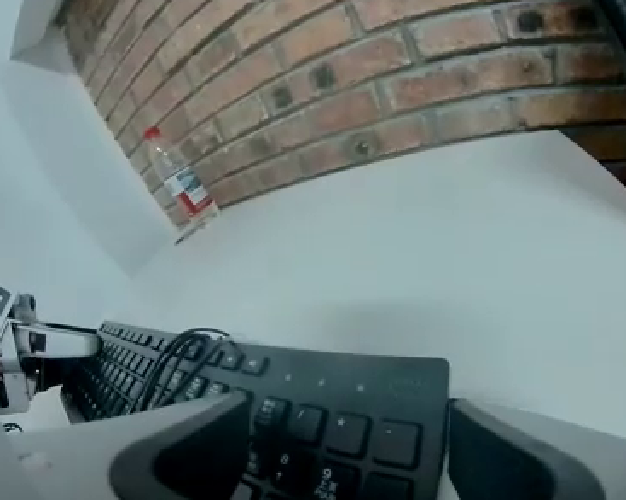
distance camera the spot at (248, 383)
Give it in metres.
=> Close to 0.120 m.
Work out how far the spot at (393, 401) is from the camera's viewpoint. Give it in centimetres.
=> Approximately 8.9 cm.
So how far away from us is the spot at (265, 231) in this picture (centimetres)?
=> The depth is 36.2 cm.
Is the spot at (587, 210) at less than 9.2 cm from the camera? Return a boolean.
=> false
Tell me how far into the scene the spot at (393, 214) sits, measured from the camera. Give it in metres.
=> Roughly 0.244 m.
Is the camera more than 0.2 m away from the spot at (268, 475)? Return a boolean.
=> false
